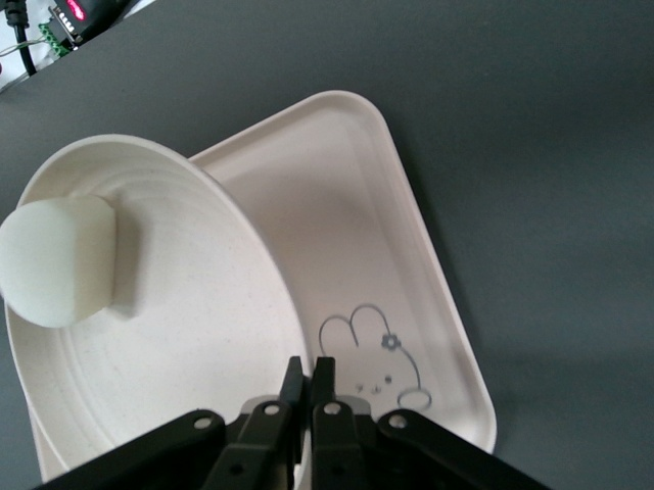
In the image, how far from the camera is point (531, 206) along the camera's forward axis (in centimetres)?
20.3

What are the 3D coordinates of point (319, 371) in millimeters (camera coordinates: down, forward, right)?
(47, 147, -4)

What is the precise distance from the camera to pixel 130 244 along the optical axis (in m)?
0.199

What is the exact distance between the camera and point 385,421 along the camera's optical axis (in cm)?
11.2

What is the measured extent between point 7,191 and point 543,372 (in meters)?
0.403

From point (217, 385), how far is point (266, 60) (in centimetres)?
19.8

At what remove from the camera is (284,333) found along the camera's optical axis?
0.564 ft

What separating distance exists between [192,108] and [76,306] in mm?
151

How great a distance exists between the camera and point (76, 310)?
0.184 m

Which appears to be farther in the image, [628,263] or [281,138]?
[281,138]

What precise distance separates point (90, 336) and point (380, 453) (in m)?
0.168

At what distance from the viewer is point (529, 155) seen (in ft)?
0.672

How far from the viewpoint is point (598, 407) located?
0.190m

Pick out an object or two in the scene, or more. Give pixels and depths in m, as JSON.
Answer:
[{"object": "plate", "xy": [185, 338], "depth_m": 0.194}, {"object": "bun", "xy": [57, 260], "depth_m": 0.180}, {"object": "tray", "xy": [338, 204], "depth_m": 0.231}]

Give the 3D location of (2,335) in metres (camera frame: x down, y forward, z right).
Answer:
(0.072, 0.319, -0.266)

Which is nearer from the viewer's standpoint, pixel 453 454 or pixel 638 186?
pixel 453 454

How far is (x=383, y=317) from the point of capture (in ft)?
0.724

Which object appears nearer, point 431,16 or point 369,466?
point 369,466
